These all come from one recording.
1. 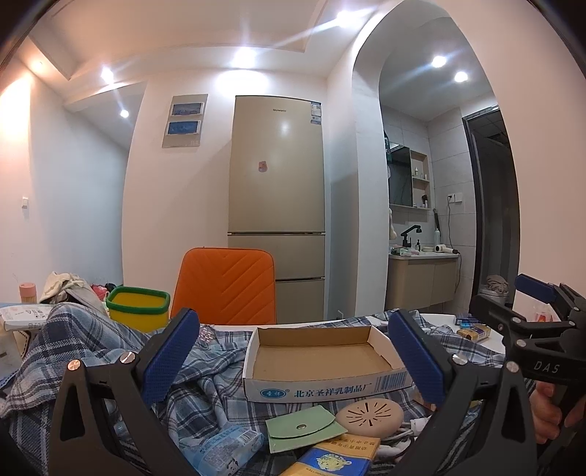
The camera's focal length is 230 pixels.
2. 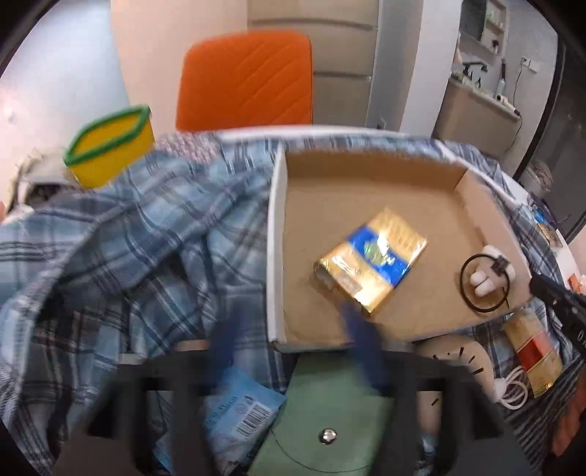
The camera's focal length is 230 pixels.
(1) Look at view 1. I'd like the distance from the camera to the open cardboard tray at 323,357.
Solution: From the lens, the open cardboard tray at 323,357 is about 37 cm away.
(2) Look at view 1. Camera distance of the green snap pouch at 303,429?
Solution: Along the camera's viewing axis, the green snap pouch at 303,429 is 17 cm out.
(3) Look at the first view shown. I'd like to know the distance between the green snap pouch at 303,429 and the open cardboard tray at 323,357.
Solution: From the green snap pouch at 303,429 to the open cardboard tray at 323,357 it is 21 cm.
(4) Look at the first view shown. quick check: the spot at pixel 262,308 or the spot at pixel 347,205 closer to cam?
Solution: Between the spot at pixel 262,308 and the spot at pixel 347,205, the one closer to the camera is the spot at pixel 262,308.
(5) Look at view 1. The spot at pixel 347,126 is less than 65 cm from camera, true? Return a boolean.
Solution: False
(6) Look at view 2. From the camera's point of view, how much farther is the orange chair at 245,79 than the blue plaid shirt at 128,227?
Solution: Behind the blue plaid shirt at 128,227, at a greater camera distance, sits the orange chair at 245,79, by 27 cm.
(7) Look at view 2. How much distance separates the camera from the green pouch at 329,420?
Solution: The camera is separated from the green pouch at 329,420 by 10 cm.
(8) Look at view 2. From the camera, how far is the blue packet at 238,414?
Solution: Judging by eye, the blue packet at 238,414 is 9 cm from the camera.
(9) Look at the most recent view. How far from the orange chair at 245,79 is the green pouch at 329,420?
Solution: The segment joining the green pouch at 329,420 and the orange chair at 245,79 has a length of 60 cm.
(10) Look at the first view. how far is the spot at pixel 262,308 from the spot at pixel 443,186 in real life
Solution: The vector from the spot at pixel 443,186 to the spot at pixel 262,308 has a length of 218 cm.
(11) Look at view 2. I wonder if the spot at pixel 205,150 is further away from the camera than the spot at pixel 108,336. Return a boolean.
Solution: True
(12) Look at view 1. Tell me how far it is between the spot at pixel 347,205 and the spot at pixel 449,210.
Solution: The spot at pixel 449,210 lies at a distance from the spot at pixel 347,205 of about 122 cm.
